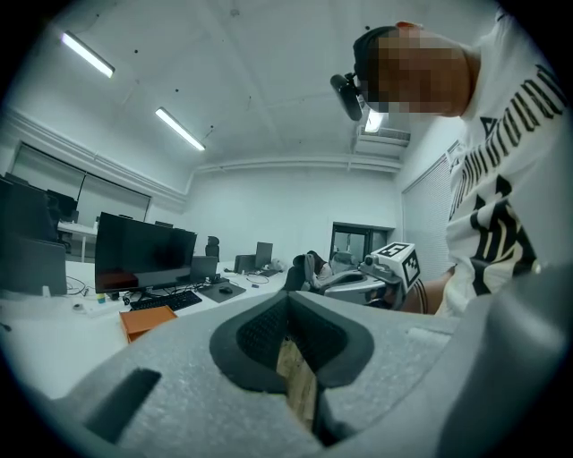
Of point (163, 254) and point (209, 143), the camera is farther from point (209, 143).
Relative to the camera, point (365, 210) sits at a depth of 238 centimeters.
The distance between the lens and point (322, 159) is 233 centimeters.
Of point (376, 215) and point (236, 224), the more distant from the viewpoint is point (236, 224).
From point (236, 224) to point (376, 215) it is 301 centimeters.
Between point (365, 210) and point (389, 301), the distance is 262 centimeters.
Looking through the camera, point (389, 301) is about 18 centimeters away.
